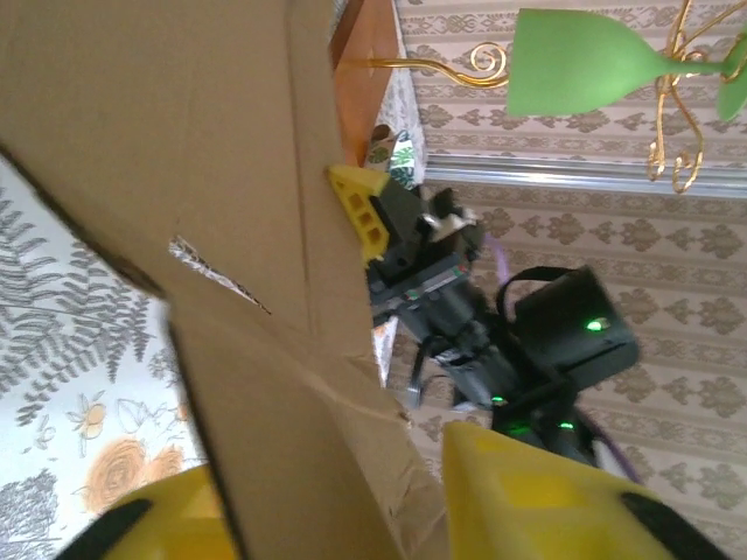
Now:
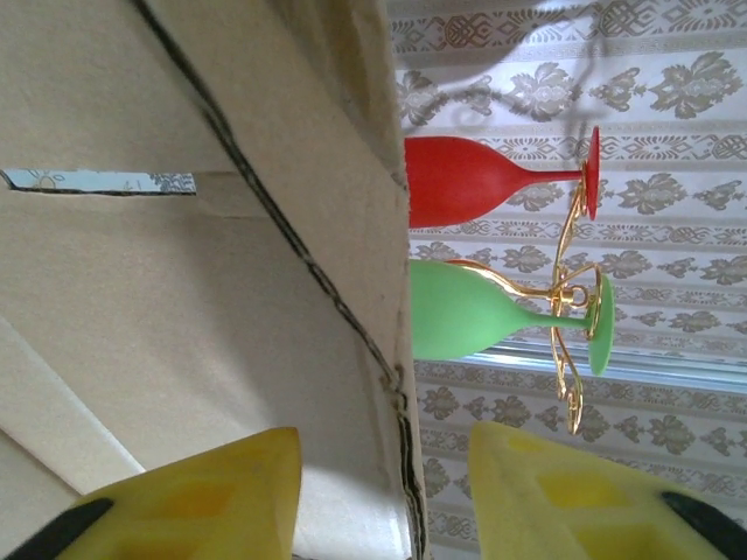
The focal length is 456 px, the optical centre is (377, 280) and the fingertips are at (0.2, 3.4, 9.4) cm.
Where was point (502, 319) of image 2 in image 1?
[640, 66]
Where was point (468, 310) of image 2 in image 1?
[609, 55]
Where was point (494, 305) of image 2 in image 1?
[636, 51]
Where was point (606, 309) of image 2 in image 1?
out of view
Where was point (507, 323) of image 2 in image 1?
[644, 71]
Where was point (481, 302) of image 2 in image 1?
[623, 50]
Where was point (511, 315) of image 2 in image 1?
[650, 63]
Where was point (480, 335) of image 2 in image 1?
[614, 85]
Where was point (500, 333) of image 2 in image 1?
[632, 84]
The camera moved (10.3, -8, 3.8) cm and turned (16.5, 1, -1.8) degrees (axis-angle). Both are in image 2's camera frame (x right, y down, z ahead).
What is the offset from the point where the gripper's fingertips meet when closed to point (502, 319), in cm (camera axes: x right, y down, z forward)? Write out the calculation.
Same point in image 1: (640, 66)
Lens distortion: small
Corrected for the turn = (640, 66) rotated by (-16.5, -1, 1.8) degrees = (613, 219)
Parallax in x = 613 - 502 = 111 px
Pixels from centre = 613 - 377 = 236 px
Depth = (focal length * move right - pixels from centre * move ahead) / parallax = (456 * 10.3 - 236 * 3.8) / 111 = (4696.8 - 896.8) / 111 = 3800 / 111 = 34.2 cm
Right of the camera = (x - centre x) * depth / focal length = (502 - 377) * 34.2 / 456 = 9.4 cm
Down from the camera = (y - centre y) * depth / focal length = (319 - 280) * 34.2 / 456 = 2.9 cm
From the fingertips = (right, down, depth) - fingertips = (9.4, 2.9, 34.2) - (0.2, 3.4, 9.4) = (9.2, -0.5, 24.8) cm
Would closing now pinch that exact spot? no
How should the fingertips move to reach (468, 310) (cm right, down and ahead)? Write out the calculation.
Same point in image 1: (609, 55)
Lens distortion: small
Corrected for the turn = (609, 55) rotated by (-16.5, -1, 1.8) degrees = (584, 209)
Parallax in x = 584 - 468 = 116 px
Pixels from centre = 584 - 377 = 207 px
Depth = (focal length * move right - pixels from centre * move ahead) / parallax = (456 * 10.3 - 207 * 3.8) / 116 = (4696.8 - 786.6) / 116 = 3910.2 / 116 = 33.7 cm
Right of the camera = (x - centre x) * depth / focal length = (468 - 377) * 33.7 / 456 = 6.7 cm
Down from the camera = (y - centre y) * depth / focal length = (310 - 280) * 33.7 / 456 = 2.2 cm
From the fingertips = (right, down, depth) - fingertips = (6.7, 2.2, 33.7) - (0.2, 3.4, 9.4) = (6.5, -1.2, 24.3) cm
Would closing now pinch that exact spot? no
